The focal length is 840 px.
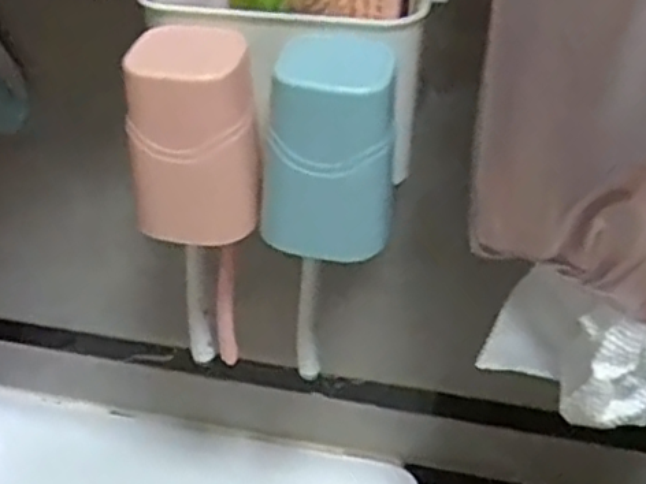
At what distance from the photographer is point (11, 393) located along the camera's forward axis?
80.0 cm

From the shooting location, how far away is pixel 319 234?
16.40 inches

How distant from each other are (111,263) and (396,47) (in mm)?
352

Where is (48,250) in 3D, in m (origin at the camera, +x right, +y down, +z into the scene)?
(-0.222, 0.007, 0.677)

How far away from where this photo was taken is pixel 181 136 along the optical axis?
0.408 meters

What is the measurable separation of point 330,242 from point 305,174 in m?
0.040

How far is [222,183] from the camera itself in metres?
0.427

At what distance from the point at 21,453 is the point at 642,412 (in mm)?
554

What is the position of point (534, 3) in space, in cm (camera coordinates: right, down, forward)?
(9.0, -10.2, 36.1)

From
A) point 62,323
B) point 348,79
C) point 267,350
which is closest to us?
point 348,79

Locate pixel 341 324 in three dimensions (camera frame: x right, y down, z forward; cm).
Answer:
(1.4, 6.5, 66.0)

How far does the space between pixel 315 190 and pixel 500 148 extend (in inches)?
3.51

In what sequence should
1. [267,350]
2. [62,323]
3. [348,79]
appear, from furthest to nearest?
[62,323], [267,350], [348,79]

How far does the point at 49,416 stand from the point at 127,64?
0.495 m

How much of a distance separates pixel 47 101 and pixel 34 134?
3.0cm

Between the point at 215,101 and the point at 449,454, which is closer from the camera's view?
the point at 215,101

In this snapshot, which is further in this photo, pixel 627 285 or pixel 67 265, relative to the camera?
pixel 67 265

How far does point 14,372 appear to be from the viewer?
790 millimetres

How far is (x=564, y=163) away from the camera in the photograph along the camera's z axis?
39.8cm

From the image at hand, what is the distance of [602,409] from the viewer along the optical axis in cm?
43.9

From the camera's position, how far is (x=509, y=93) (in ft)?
1.258

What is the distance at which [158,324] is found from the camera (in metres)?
0.707

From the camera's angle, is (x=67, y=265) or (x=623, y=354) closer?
(x=623, y=354)
